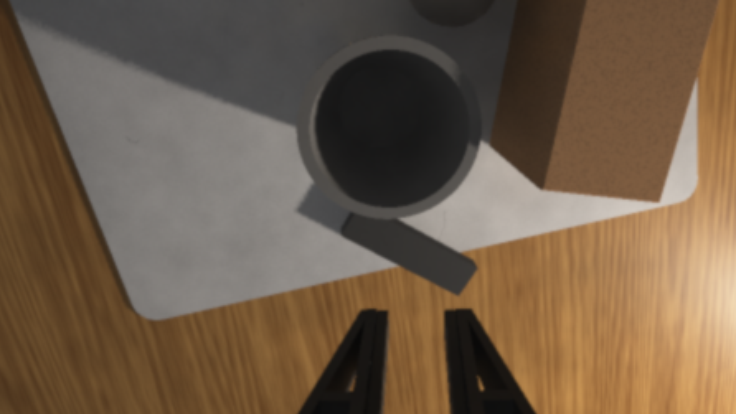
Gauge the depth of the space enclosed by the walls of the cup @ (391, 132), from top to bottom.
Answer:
about 5.9 cm
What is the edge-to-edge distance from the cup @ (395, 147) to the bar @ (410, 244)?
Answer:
about 2.1 cm
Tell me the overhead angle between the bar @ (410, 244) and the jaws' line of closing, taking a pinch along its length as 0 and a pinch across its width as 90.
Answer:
about 33 deg
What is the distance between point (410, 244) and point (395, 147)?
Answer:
about 5.2 cm
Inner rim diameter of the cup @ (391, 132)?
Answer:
about 6.2 cm
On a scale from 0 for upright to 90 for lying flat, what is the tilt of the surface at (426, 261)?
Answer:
about 90 deg
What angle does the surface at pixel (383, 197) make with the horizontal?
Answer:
about 86 deg
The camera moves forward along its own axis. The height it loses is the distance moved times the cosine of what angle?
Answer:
about 20 deg
